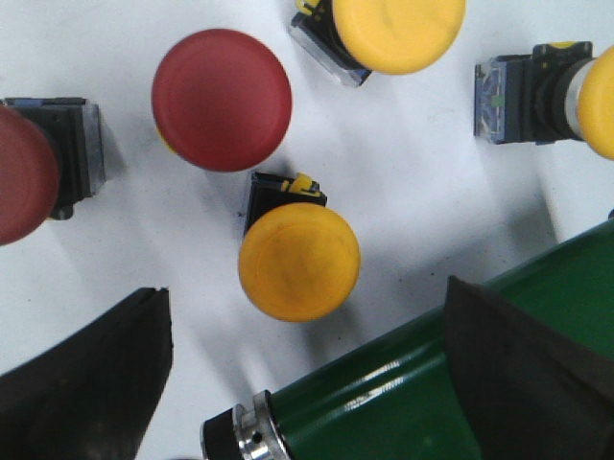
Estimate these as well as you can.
Input: For grasp planning: is the width of the red button at (221, 93) less than 3.6 in?
Output: yes
Input: Is the yellow button at (299, 258) narrow enough for the robot's fingers, which open to 4 in?
Output: yes
Input: In image coordinates, must the red button at (221, 93) move up or down to reach the yellow button at (299, 258)?
Output: down
